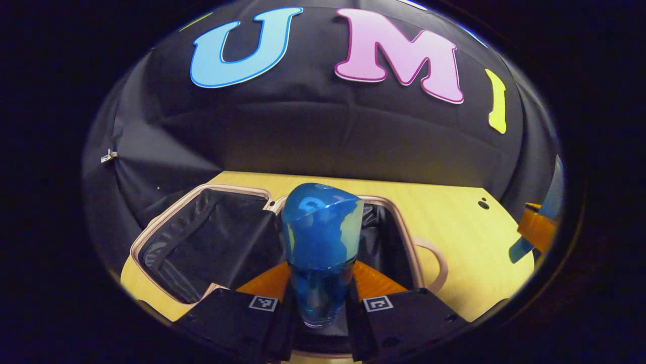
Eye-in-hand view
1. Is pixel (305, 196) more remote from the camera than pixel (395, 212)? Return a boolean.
False
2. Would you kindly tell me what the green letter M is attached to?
The letter M is actually pink rather than green, and it is on the black cloth backdrop.
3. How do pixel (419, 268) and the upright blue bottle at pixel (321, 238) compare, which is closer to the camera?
upright blue bottle at pixel (321, 238)
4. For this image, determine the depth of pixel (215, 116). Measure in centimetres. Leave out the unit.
35.1
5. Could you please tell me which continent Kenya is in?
Kenya is in Africa.
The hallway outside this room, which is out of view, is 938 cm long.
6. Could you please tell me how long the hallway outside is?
The hallway outside is 938 cm long.
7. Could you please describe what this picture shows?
A fisheye view shows a gripper around a shiny blue bottle-like object, with a yellowish wooden surface beyond it and large letters on a dark cloth backdrop.
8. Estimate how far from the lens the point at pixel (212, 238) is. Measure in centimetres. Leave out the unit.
21.8
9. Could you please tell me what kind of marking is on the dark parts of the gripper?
Square black-and-white tags
